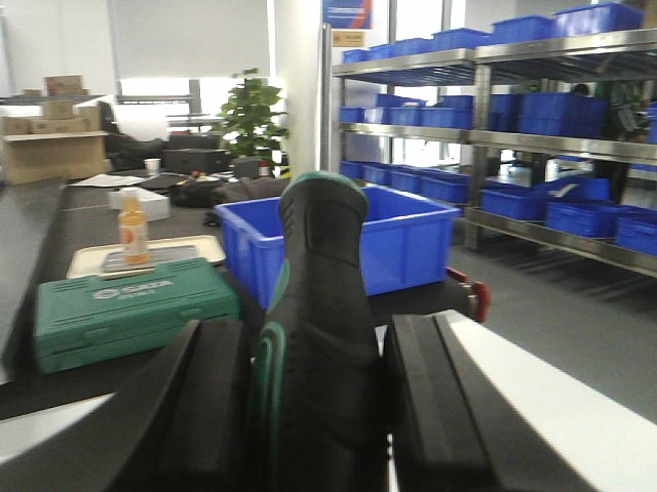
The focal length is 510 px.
Compare the depth of the spot at (654, 385) and the spot at (547, 229); which is closer to the camera?
spot at (654, 385)
farther from camera: the spot at (278, 267) than the spot at (153, 173)? Write 1 for yes and 0 for no.
0
Range to the spot at (89, 332) (m)?
0.85
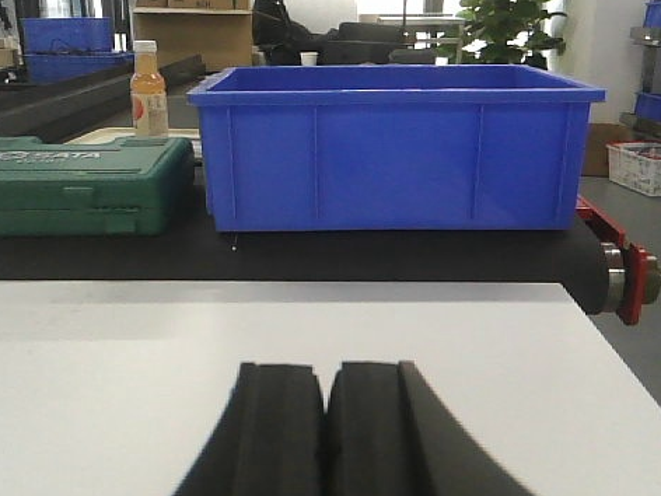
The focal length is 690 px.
Compare the depth of the spot at (298, 380) and the spot at (462, 303); which is closer to the camera?
spot at (298, 380)
farther from camera: the spot at (52, 180) than the spot at (91, 342)? Write 1 for yes and 0 for no.
1
Range to the spot at (496, 223) (m)?
0.83
